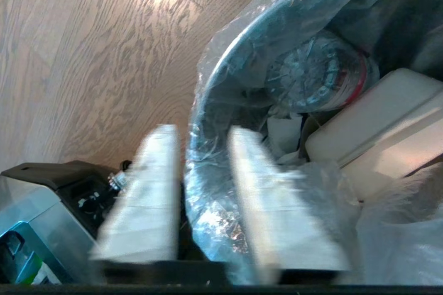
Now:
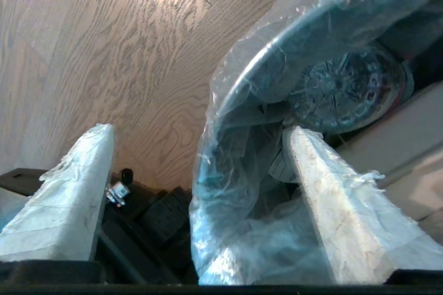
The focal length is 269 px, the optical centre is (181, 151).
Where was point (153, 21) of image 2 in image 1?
[150, 25]
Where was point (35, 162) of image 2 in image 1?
[38, 160]
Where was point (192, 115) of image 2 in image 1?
[188, 110]
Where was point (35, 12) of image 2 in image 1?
[38, 18]
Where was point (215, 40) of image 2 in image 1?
[207, 41]
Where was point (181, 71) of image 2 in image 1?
[176, 70]
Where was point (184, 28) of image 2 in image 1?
[179, 31]
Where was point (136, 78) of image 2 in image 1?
[134, 78]
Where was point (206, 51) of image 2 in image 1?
[200, 51]
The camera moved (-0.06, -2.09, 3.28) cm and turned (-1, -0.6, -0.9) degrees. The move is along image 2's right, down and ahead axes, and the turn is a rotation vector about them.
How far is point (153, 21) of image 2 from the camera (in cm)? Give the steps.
In image 1: (150, 25)
Lens distortion: small
With the camera's turn undone = (150, 25) rotated by (1, 0.6, 0.9) degrees = (155, 19)
Disparity in x = 155 - 153 = 2 px, too small to triangulate
Depth: about 45.1 cm
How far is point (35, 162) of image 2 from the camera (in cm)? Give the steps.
In image 1: (38, 160)
Lens distortion: small
With the camera's turn undone = (38, 160) rotated by (1, 0.6, 0.9) degrees = (42, 153)
Disparity in y = 153 - 162 = -9 px, too small to triangulate
Depth: about 71.2 cm
